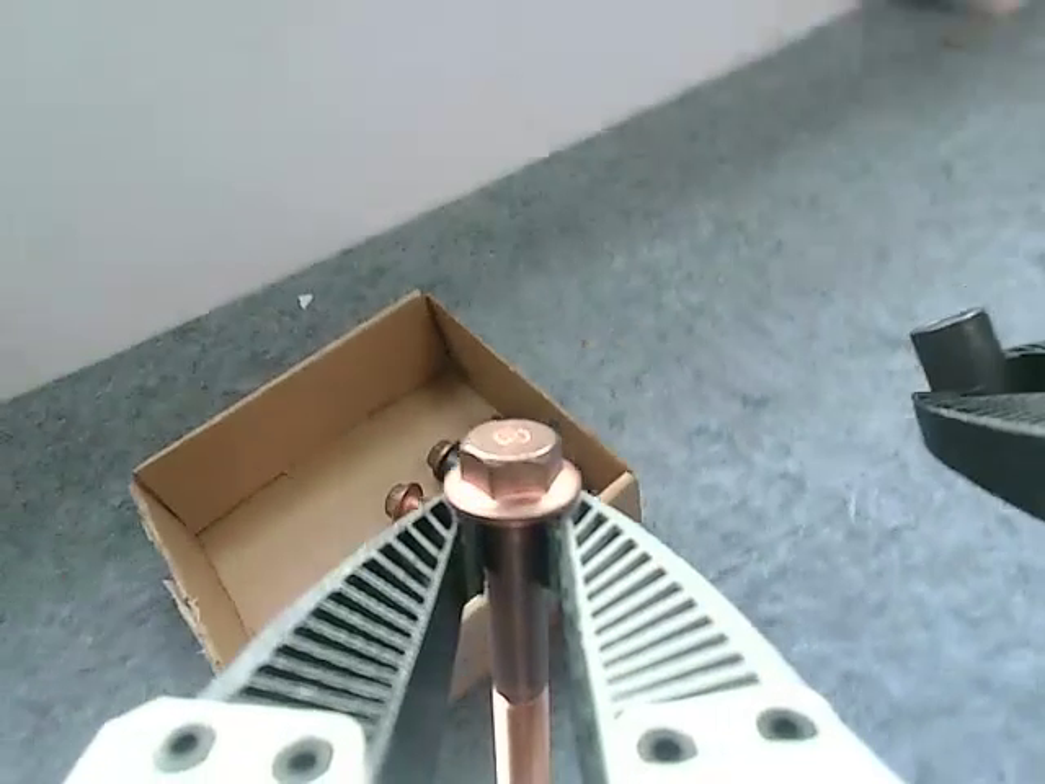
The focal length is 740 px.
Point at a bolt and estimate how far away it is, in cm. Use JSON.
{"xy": [511, 474], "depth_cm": 11.1}
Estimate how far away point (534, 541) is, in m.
0.11
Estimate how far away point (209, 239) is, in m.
0.43
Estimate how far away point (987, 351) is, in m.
0.18
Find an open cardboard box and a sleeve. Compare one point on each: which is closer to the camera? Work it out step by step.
Open cardboard box: at (296, 417), depth ≈ 34.1 cm
Sleeve: at (962, 347), depth ≈ 18.2 cm
Comparison: 18.2 < 34.1
Closer: sleeve
